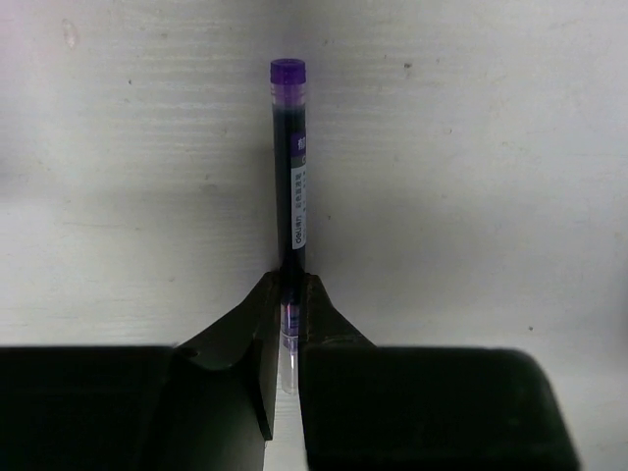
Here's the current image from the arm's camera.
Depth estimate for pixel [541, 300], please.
The camera is 167 millimeters from pixel [541, 300].
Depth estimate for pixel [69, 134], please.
The camera is 113 millimeters from pixel [69, 134].
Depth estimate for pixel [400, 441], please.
The camera is 29 millimeters from pixel [400, 441].
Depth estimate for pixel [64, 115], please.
The camera is 110 millimeters from pixel [64, 115].
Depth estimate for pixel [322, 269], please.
The camera is 149 millimeters from pixel [322, 269].
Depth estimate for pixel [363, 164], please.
The camera is 124 millimeters from pixel [363, 164].
